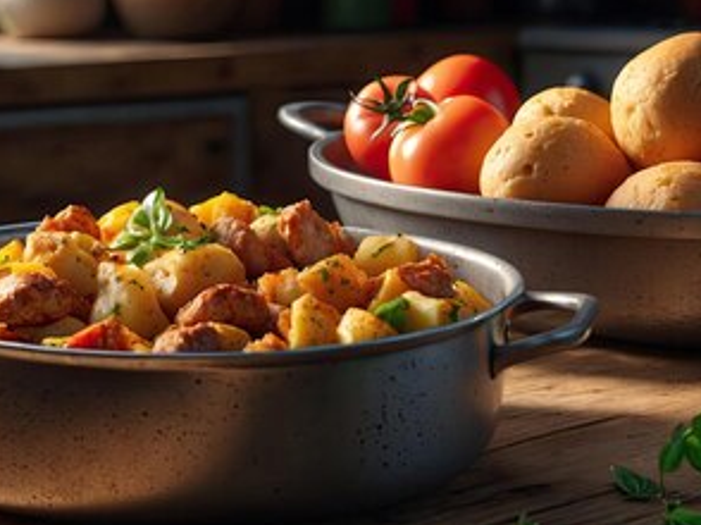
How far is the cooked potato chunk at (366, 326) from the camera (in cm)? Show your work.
Edges: (338, 340), (397, 333)
True size ~ 2.7 cm
Apparent size = sqrt((397 - 338)**2 + (340 - 333)**2) = 59 px
Focal length ~ 1910 px
Distance from the camera = focal length * true size / apparent size = 1910 * 2.7 / 59 = 87.4 cm
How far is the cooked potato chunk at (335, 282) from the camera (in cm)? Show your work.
Edges: (298, 283), (373, 283)
True size ~ 3.7 cm
Apparent size = 373 - 298 = 75 px
Distance from the camera = focal length * true size / apparent size = 1910 * 3.7 / 75 = 94.2 cm
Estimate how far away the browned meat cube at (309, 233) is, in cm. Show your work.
Edges: (297, 202), (324, 259)
True size ~ 3.4 cm
Apparent size = sqrt((324 - 297)**2 + (259 - 202)**2) = 63 px
Distance from the camera = focal length * true size / apparent size = 1910 * 3.4 / 63 = 103.1 cm
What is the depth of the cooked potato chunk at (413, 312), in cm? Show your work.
Edges: (375, 316), (453, 301)
True size ~ 3.7 cm
Apparent size = sqrt((453 - 375)**2 + (316 - 301)**2) = 79 px
Distance from the camera = focal length * true size / apparent size = 1910 * 3.7 / 79 = 89.5 cm
